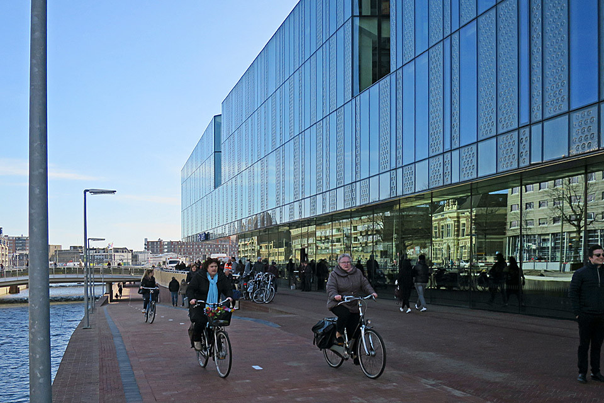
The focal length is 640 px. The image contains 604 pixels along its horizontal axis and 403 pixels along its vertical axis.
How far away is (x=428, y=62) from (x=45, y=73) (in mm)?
17944

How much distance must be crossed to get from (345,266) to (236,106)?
45021 millimetres

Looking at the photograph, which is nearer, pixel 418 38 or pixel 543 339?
pixel 543 339

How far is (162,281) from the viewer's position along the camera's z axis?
6288 cm

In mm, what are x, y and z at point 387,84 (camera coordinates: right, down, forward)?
(3332, -4553, 24969)

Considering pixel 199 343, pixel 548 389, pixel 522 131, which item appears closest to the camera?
pixel 548 389

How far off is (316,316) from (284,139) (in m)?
21.6

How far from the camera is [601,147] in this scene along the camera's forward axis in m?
13.8

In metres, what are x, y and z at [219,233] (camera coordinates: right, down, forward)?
(-7.50, 2.88, 58.31)

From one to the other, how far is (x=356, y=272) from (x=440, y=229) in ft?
48.1

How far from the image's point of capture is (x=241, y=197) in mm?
49344

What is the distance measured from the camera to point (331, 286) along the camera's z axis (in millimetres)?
8969

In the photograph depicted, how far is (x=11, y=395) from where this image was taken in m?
11.8

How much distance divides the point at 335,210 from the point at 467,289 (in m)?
10.6

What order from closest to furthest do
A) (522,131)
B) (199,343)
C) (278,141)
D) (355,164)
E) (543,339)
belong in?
(199,343) < (543,339) < (522,131) < (355,164) < (278,141)

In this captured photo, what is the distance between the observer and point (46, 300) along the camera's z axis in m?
5.25

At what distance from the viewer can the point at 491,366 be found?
963 centimetres

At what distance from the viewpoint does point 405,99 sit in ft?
76.6

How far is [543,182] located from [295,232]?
2395 cm

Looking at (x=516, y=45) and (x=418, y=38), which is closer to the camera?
(x=516, y=45)

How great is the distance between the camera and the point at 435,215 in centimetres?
2355

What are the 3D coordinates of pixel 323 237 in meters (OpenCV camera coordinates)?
(1.16, 1.96, 35.47)

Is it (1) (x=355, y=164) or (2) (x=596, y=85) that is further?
(1) (x=355, y=164)
